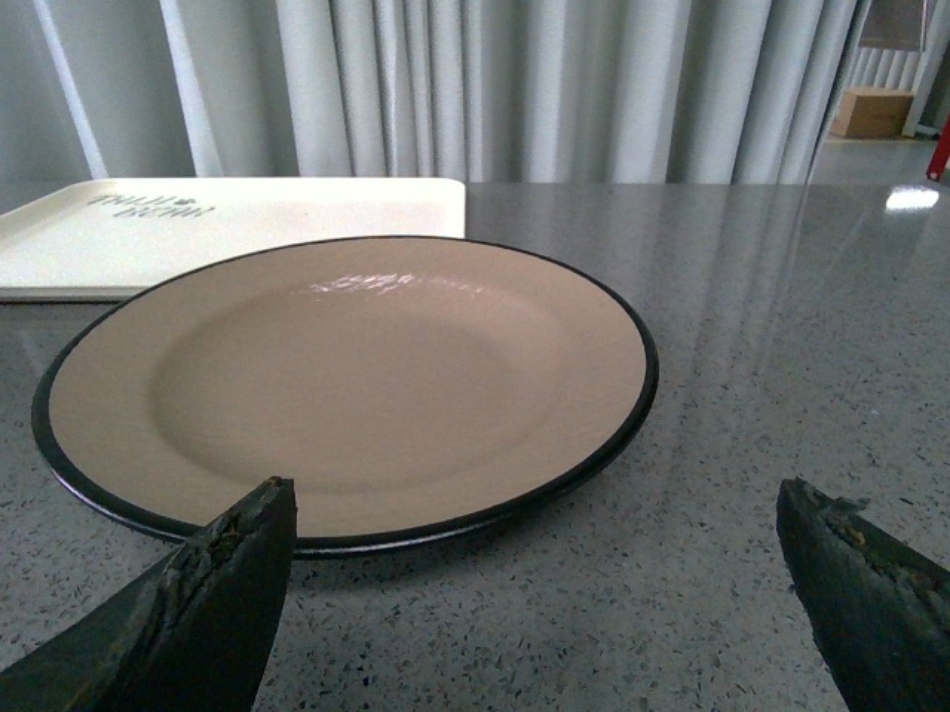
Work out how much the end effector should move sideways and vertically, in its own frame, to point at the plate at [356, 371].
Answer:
Shift 6.4 cm left and 7.2 cm down.
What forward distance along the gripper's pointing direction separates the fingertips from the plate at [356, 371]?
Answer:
The plate at [356, 371] is 16.1 cm ahead.
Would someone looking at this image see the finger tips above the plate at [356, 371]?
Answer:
No.
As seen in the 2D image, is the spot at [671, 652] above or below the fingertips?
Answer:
The spot at [671, 652] appears below the fingertips in the 2D image.
